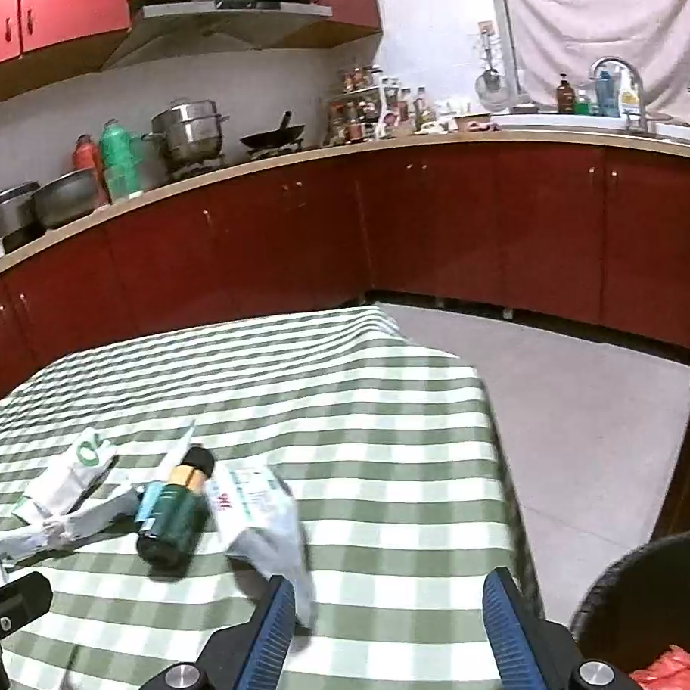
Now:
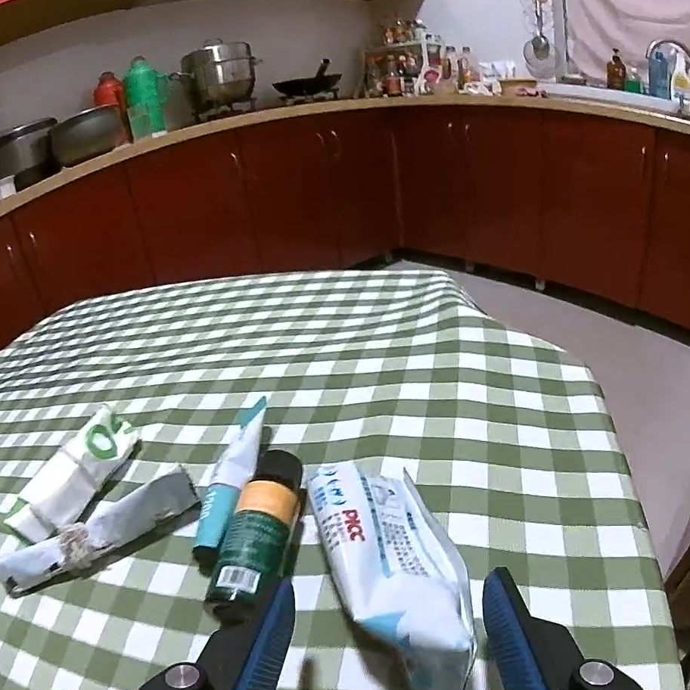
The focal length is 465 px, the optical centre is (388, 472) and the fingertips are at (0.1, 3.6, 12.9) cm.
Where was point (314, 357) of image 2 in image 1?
[253, 384]
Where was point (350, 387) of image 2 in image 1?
[275, 402]
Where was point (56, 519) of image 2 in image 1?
[51, 509]
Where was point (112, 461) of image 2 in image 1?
[96, 468]
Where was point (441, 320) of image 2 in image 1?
[356, 344]
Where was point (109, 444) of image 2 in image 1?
[93, 455]
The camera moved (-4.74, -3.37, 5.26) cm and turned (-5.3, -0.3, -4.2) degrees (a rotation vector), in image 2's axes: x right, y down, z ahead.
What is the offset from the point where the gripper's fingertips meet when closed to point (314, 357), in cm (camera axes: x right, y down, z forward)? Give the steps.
In image 1: (253, 384)
Lens distortion: too large to triangulate
Depth: about 26.7 cm
Right of the camera: about -4.4 cm
Down from the camera: about -6.8 cm
Offset = (right, down, depth) - fingertips = (-4.4, -6.8, 26.7) - (0.1, 3.6, 12.9) = (-4.5, -10.4, 13.8) cm
Is that point where the fingertips would close? no
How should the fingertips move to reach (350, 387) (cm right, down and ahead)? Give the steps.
In image 1: (275, 402)
Lens distortion: small
Corrected for the turn = (275, 402) rotated by (5.3, 0.3, 4.2) degrees = (283, 349)
Parallax in x = 283 - 350 = -67 px
Pixels from centre = 283 - 388 = -105 px
Depth = (focal length * move right - pixels from centre * move ahead) / parallax = (465 * (-4.74) - (-105) * 5.26) / (-67) = (-2204.1 - (-552.3)) / (-67) = -1651.8 / (-67) = 24.7 cm
Right of the camera = (x - centre x) * depth / focal length = (350 - 388) * 24.7 / 465 = -2.0 cm
Down from the camera = (y - centre y) * depth / focal length = (387 - 472) * 24.7 / 465 = -4.5 cm
Offset = (right, down, depth) - fingertips = (-2.0, -4.5, 24.7) - (0.1, 3.6, 12.9) = (-2.1, -8.1, 11.8) cm
Is that point where the fingertips would close? no
